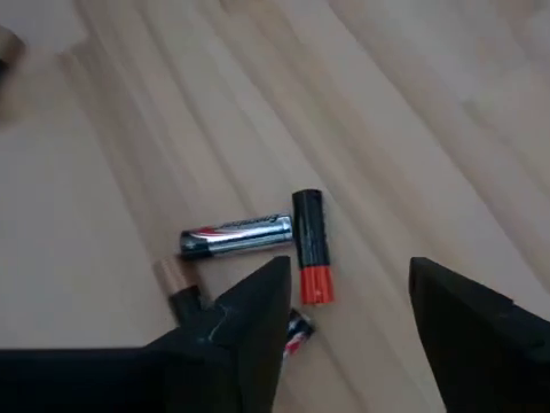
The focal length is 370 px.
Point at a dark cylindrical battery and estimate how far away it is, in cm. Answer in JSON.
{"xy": [314, 259], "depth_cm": 15.6}
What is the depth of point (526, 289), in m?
0.157
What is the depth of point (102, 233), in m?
0.173
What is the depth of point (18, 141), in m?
0.186
